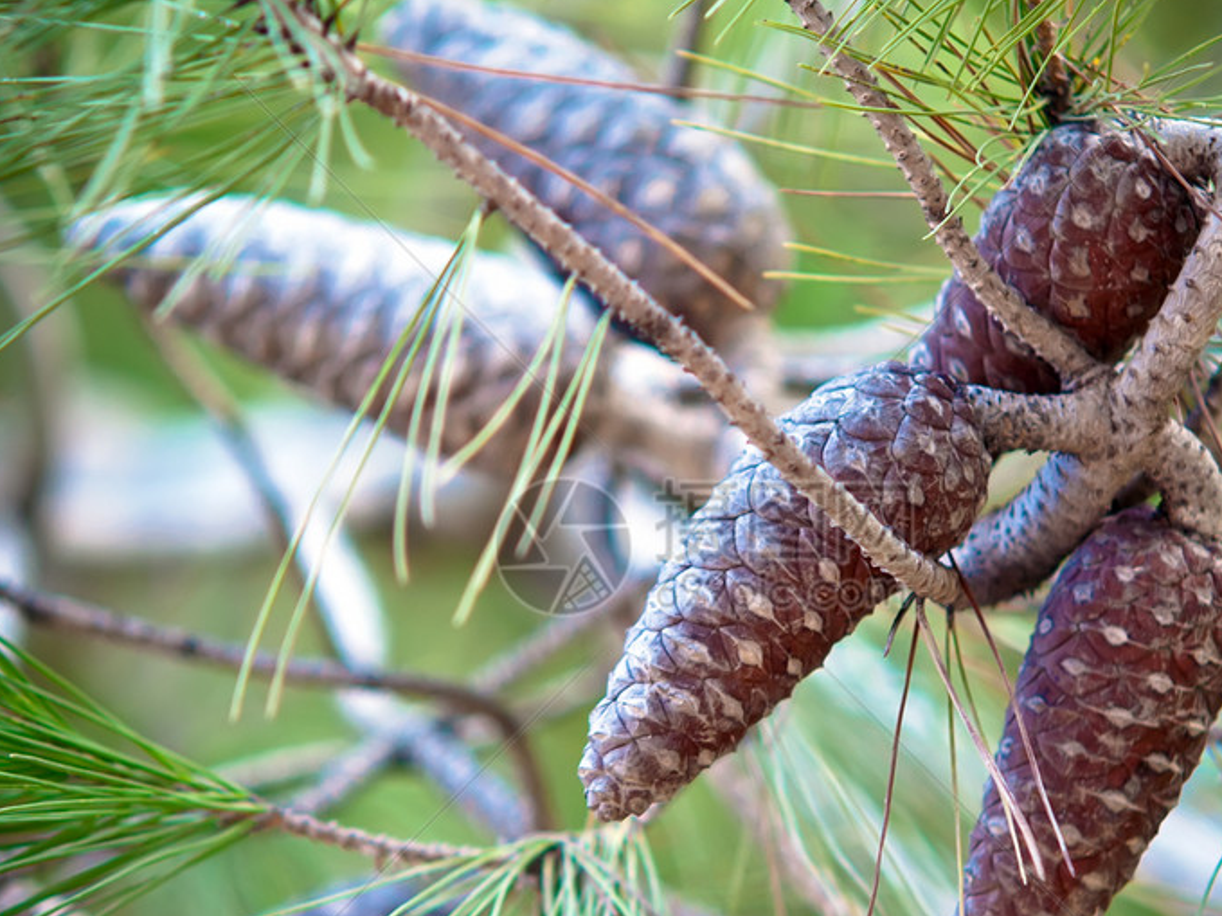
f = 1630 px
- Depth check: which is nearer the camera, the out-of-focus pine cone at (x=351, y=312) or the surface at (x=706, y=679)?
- That would be the surface at (x=706, y=679).
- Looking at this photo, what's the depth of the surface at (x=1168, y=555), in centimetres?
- Somewhere near 17.7 centimetres.
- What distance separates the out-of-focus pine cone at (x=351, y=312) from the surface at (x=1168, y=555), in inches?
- Somewhere around 5.6 inches.
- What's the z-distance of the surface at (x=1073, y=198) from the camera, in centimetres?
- The depth is 17.0 centimetres.
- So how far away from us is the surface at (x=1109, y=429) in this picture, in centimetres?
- About 17.3 centimetres from the camera.
